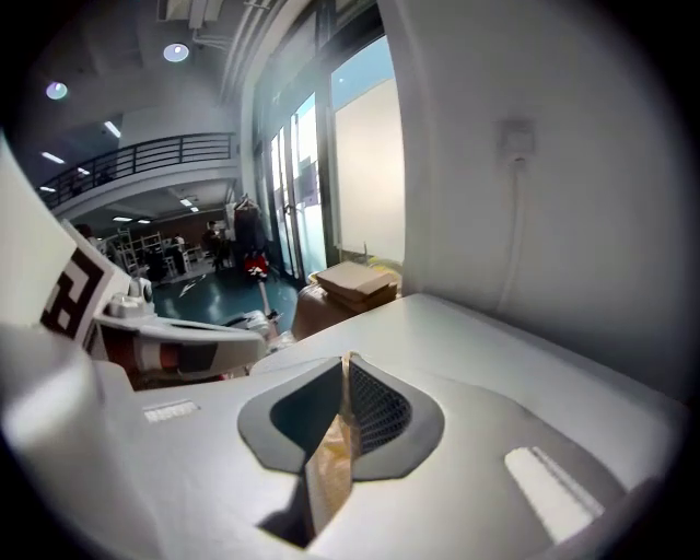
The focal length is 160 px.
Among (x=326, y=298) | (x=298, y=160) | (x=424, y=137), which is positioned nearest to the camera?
(x=424, y=137)

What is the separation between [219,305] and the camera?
196.7 cm

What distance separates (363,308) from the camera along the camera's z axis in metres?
0.534

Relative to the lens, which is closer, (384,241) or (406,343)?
(406,343)

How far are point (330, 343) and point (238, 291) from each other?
2.676 meters

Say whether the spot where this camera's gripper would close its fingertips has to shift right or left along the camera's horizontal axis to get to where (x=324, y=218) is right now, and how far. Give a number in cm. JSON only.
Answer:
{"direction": "left", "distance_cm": 22.0}

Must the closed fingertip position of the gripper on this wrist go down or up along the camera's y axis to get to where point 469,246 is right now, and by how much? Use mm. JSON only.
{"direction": "up", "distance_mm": 149}

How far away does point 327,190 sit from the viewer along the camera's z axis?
4.261 ft

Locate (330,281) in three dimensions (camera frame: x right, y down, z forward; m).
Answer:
(-0.071, 0.014, 0.613)

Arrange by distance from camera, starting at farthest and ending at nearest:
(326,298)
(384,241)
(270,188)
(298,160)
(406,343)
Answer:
(270,188), (298,160), (384,241), (326,298), (406,343)

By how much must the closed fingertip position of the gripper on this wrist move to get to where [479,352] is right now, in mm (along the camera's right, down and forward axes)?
(292, 112, 182)

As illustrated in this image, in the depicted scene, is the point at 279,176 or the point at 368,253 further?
the point at 279,176

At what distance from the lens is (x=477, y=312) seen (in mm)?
428

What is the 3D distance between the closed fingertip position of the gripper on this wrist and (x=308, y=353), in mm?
272

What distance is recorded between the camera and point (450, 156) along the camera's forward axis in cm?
39.2

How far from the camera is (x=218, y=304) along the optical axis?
199.8 cm

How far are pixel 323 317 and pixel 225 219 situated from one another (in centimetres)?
425.7

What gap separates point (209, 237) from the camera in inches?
125.83

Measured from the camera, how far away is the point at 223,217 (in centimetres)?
334.3

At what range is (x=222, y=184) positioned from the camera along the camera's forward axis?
119.99 inches

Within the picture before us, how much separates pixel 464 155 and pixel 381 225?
68.0 centimetres

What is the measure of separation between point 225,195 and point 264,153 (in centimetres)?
206.5

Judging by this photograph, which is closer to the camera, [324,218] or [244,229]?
[324,218]

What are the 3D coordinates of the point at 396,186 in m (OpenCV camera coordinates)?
(0.266, -0.522, 0.853)

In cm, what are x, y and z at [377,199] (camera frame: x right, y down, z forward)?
(17.8, -49.8, 98.3)

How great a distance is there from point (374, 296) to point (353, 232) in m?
0.810

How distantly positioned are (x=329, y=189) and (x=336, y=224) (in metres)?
0.302
